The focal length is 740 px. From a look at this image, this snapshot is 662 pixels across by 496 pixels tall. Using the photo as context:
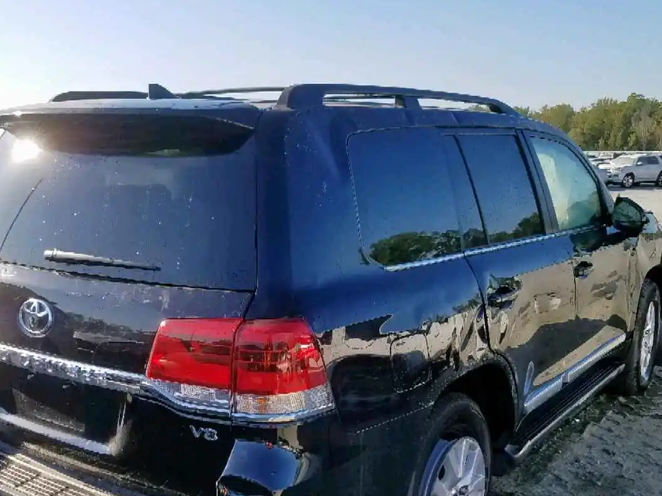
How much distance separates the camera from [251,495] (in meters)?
2.09

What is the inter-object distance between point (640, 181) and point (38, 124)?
3690 centimetres

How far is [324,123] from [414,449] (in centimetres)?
117

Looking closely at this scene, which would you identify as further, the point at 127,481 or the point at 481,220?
the point at 481,220

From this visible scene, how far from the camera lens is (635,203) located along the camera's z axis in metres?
4.77

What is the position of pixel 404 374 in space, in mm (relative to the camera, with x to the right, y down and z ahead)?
(250, 430, 2508)

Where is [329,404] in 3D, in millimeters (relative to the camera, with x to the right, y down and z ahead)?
(-5, 473, 2225)

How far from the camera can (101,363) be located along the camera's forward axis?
7.65 ft

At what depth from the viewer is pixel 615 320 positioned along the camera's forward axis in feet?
15.1

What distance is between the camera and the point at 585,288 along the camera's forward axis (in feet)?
13.2

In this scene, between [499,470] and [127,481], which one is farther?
[499,470]

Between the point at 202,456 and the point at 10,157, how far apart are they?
4.92 feet

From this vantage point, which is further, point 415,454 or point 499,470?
point 499,470

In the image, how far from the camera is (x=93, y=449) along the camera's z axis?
241 centimetres

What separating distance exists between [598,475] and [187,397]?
2.76 metres

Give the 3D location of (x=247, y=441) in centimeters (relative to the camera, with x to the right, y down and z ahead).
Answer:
(-24, 56, 212)

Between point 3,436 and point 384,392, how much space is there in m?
1.43

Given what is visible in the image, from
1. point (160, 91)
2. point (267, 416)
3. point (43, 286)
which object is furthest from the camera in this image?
point (160, 91)

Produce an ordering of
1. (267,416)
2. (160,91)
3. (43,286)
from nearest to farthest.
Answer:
(267,416)
(43,286)
(160,91)

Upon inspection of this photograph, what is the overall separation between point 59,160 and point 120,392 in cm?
94

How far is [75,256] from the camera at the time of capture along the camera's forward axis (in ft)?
8.23

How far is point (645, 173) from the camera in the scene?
3570 centimetres

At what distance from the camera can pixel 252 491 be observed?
2.08 m
